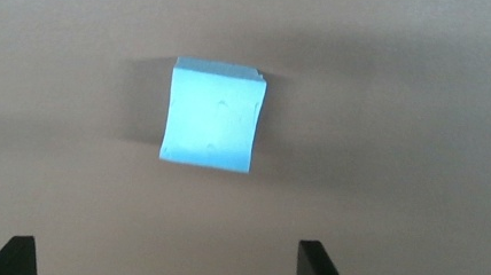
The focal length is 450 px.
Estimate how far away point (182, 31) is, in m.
0.332
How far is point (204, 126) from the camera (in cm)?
28.8
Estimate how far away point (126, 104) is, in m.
0.344
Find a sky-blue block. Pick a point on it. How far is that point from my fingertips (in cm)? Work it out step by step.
Where the fingertips would meet: at (167, 265), depth ≈ 16.4 cm
Sky-blue block: at (216, 101), depth ≈ 28.4 cm
Forward = object depth - fingertip depth = 28.4 - 16.4 = 12.0 cm
Right of the fingertips ≈ 2.4 cm
Down from the fingertips ≈ -6.0 cm
Total distance = √(forward² + right² + down²) = √(12.0² + 2.4² + (-6.0)²) = 13.6 cm
